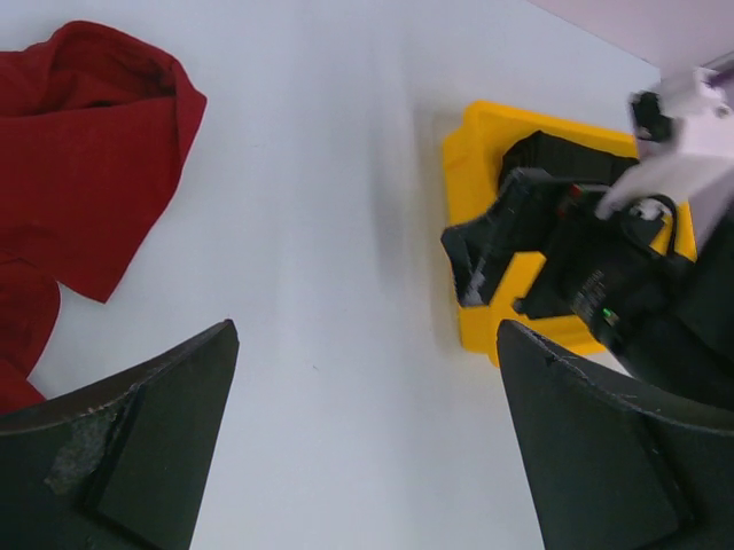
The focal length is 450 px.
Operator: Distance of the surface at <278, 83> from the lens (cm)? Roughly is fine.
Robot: about 38 centimetres
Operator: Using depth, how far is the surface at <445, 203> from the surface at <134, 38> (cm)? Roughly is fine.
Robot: about 30 centimetres
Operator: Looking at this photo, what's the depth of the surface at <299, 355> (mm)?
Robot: about 358 millimetres
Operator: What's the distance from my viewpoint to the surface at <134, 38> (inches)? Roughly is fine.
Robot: about 12 inches
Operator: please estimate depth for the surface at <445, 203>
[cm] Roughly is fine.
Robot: about 45 centimetres
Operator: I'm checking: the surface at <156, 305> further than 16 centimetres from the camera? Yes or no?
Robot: yes
